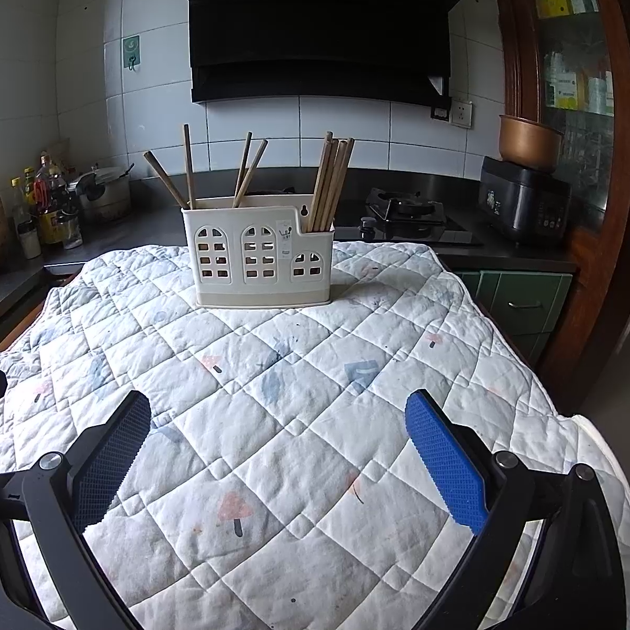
What's the actual width across the white utensil holder?
A. 13.2 cm B. 37.7 cm C. 18.7 cm D. 26.5 cm
C
What distance is the black range hood from the camera at?
A. 79.8 cm B. 160.5 cm
A
What distance is the white quilted cloth from the camera at?
A. 26.4 cm B. 56.2 cm
A
Calculate the distance from the black range hood located at (283, 46) to the white utensil holder located at (251, 253).
A. 85.5 cm B. 131.1 cm
A
